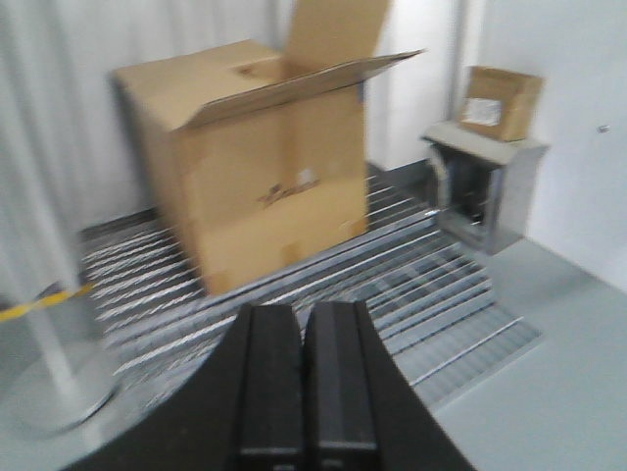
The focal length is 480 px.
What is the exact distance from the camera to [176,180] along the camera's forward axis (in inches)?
43.21

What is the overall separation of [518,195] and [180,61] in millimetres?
1133

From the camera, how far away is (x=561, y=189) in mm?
1532

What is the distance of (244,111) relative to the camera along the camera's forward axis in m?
1.008

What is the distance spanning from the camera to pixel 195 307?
1184 millimetres

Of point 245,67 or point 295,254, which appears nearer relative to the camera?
point 295,254

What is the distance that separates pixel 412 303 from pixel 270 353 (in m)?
1.243

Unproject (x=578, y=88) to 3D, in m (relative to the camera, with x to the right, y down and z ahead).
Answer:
(0.792, -0.357, 1.391)

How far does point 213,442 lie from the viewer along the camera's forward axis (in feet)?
0.238

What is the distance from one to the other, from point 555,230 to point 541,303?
0.305 meters

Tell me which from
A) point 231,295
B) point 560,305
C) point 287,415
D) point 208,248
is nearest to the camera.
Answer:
point 287,415

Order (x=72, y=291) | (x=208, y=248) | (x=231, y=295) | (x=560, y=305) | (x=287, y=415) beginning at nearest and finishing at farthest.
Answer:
(x=287, y=415) < (x=208, y=248) < (x=231, y=295) < (x=560, y=305) < (x=72, y=291)

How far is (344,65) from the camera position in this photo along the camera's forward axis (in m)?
0.887

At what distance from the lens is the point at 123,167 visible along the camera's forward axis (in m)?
1.619

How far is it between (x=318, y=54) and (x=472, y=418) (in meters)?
1.002

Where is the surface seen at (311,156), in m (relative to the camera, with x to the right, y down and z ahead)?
(0.024, -0.138, 1.169)

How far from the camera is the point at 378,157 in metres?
1.998

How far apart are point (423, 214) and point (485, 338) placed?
0.393 m

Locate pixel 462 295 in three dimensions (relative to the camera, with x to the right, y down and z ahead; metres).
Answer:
(0.442, 0.224, 1.326)

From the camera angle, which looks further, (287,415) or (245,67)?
(245,67)

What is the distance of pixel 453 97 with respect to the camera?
1892mm

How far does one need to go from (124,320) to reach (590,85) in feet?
4.550

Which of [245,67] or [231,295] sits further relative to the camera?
[245,67]
